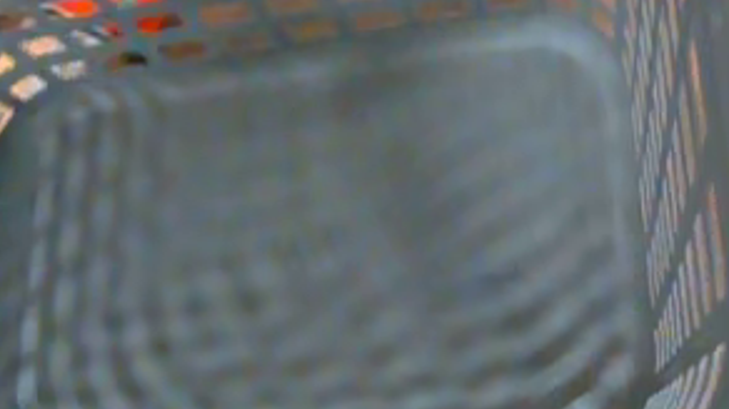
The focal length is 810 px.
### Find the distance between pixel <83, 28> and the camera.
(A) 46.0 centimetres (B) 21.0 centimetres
(A)

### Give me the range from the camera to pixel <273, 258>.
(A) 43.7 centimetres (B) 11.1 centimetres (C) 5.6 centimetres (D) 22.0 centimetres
(A)

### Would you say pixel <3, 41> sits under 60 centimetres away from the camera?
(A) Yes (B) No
(A)

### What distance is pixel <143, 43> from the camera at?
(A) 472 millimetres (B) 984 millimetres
(A)

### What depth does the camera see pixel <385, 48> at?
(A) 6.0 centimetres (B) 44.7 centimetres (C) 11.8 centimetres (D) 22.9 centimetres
(B)

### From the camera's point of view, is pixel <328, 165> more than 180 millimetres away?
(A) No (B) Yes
(B)

